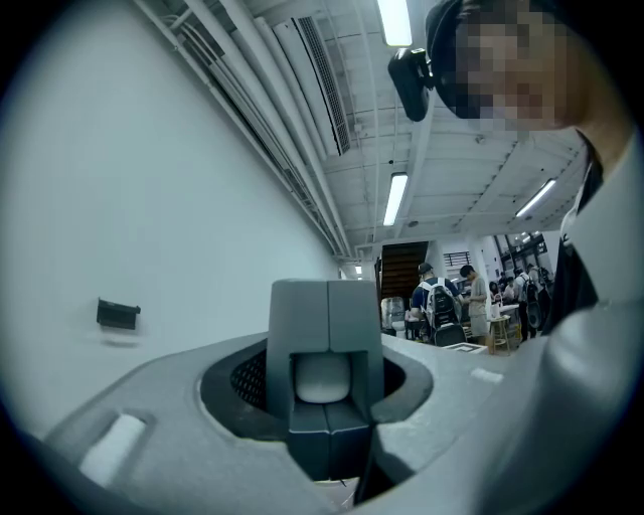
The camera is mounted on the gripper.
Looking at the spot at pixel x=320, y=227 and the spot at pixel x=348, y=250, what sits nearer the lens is the spot at pixel x=320, y=227.
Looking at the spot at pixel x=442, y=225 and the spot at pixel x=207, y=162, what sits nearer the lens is the spot at pixel x=207, y=162.
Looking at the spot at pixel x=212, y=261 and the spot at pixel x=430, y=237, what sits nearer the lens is the spot at pixel x=212, y=261.
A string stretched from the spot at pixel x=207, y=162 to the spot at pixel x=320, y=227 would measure two hundred six centimetres.
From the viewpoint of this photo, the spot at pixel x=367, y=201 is two hundred forty-eight centimetres away.
